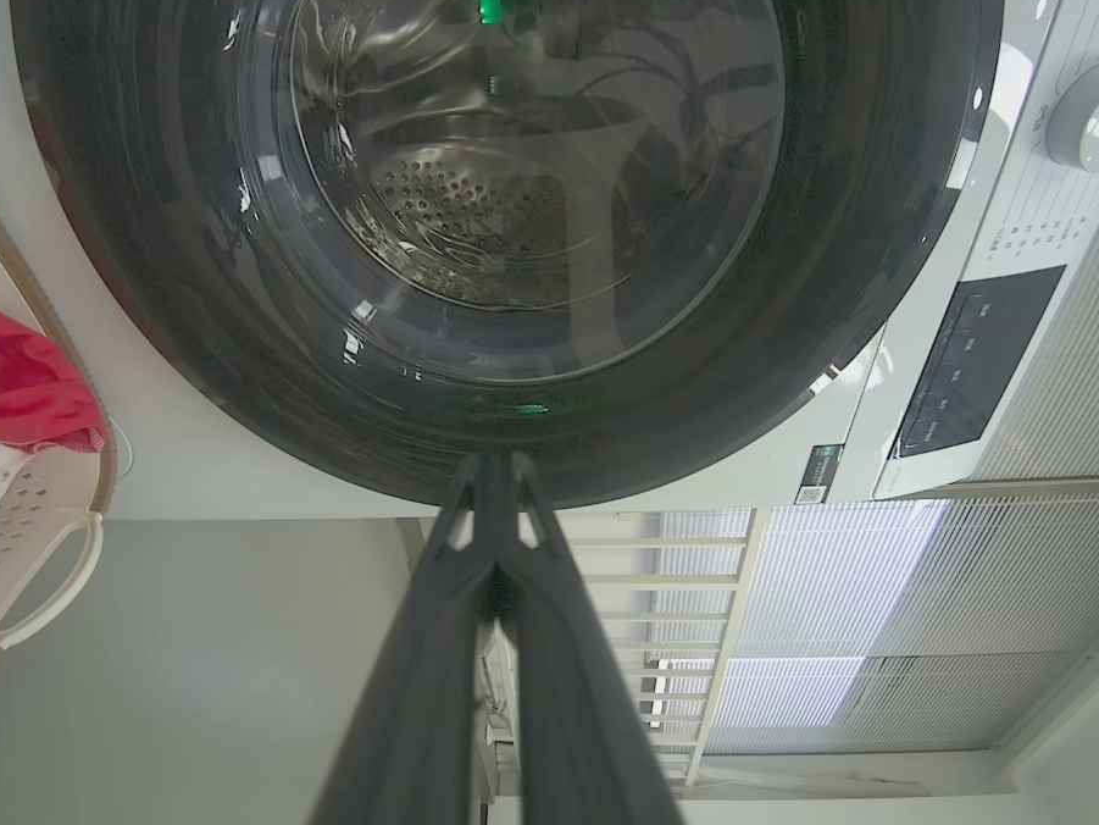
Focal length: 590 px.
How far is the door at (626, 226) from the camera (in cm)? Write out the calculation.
Physical span ≈ 48.3 cm
Edges: (73, 226), (934, 226)
Span in pixels = 934 - 73 = 861 px
Distance = focal length · physical span / span in pixels = 590 · 48.3 / 861 = 33.1 cm
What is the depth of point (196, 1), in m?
0.290
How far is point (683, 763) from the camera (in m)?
2.347
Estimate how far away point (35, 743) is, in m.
0.568
